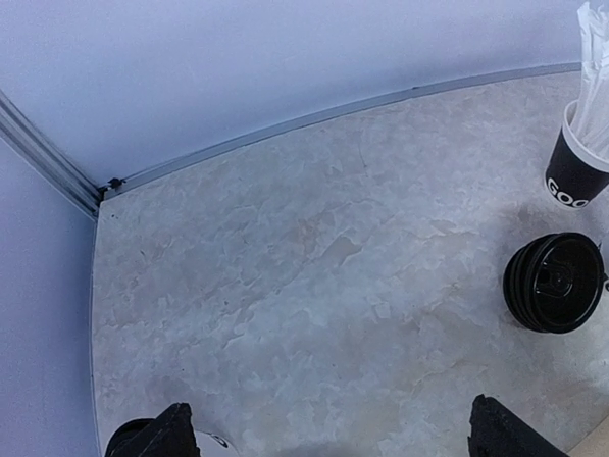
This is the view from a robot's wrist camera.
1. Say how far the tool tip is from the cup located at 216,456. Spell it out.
Twenty-two centimetres
